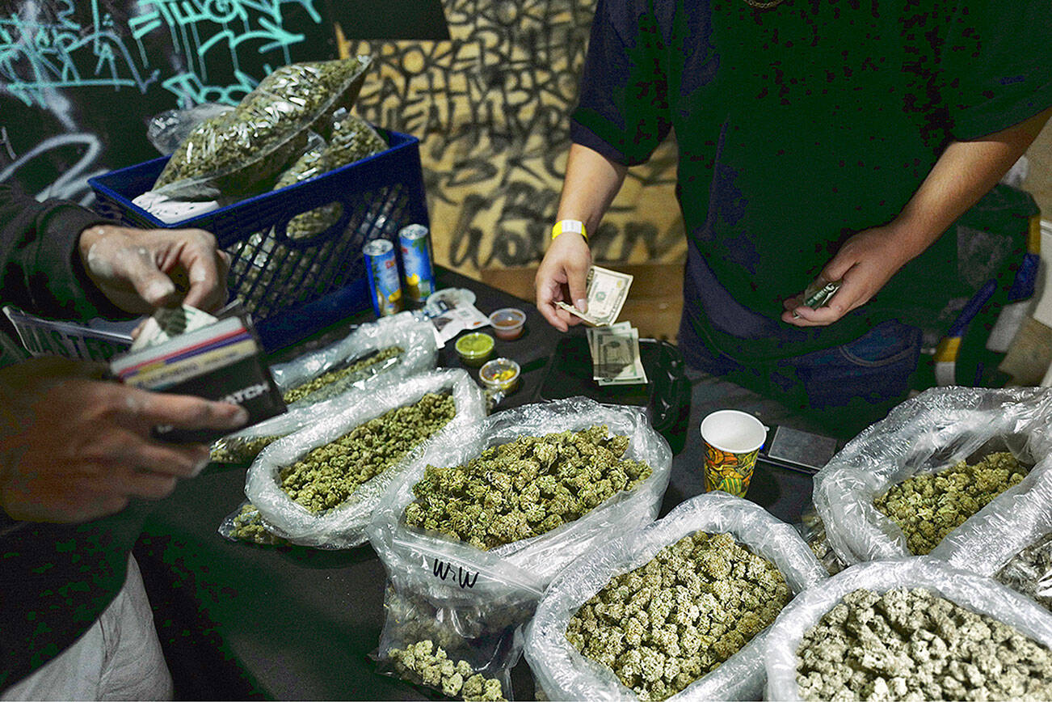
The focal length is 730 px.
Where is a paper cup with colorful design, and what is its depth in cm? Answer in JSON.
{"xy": [731, 450], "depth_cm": 82.1}
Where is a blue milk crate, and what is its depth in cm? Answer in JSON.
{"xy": [286, 260], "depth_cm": 111.3}
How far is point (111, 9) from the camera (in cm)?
120.8
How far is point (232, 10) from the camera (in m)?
1.352
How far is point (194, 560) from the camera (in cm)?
84.6
